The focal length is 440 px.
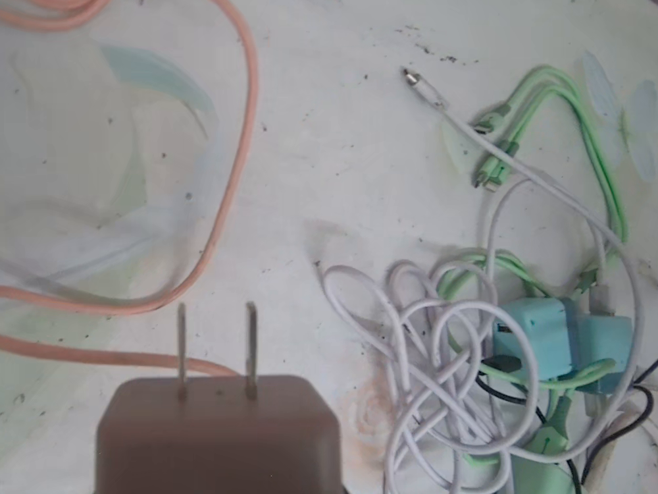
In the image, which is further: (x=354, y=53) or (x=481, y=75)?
(x=481, y=75)

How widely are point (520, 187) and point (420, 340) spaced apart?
0.140 m

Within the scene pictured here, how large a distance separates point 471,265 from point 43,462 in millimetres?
237

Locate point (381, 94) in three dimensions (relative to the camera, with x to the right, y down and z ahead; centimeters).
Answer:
(2.6, -7.8, 25.9)

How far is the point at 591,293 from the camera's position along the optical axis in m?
0.360

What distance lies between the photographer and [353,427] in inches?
9.13

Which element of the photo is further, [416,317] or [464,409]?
[416,317]

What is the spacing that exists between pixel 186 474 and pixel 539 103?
13.29 inches

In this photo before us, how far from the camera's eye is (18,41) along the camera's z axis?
14.7 cm

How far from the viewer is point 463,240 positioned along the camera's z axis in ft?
0.959

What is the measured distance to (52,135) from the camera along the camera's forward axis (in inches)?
5.98

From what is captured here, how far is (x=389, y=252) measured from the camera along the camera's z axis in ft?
0.836

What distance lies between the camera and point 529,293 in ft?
1.066

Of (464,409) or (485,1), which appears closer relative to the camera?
(464,409)

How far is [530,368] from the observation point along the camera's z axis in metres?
0.241

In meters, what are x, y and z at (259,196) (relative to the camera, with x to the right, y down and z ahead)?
(-0.034, -0.022, 0.207)

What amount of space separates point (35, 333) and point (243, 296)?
0.289 feet

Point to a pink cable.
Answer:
[250,106]
